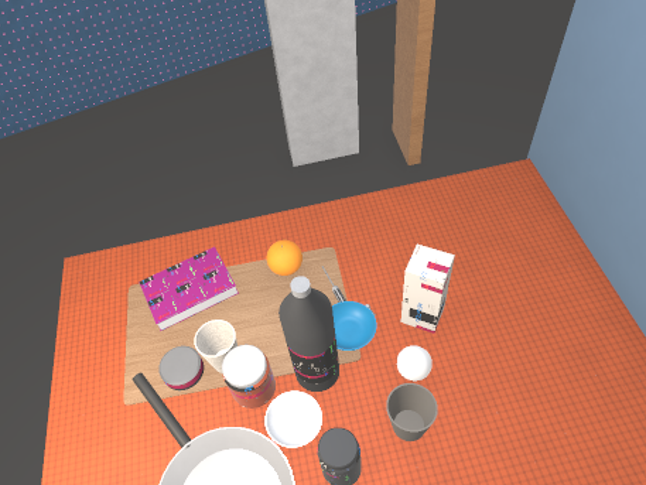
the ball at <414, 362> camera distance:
99.0 centimeters
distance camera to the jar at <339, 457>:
83.7 centimeters
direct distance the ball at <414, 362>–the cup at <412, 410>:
9.1 centimeters
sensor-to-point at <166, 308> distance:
113.8 centimeters
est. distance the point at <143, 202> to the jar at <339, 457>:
215.5 centimeters
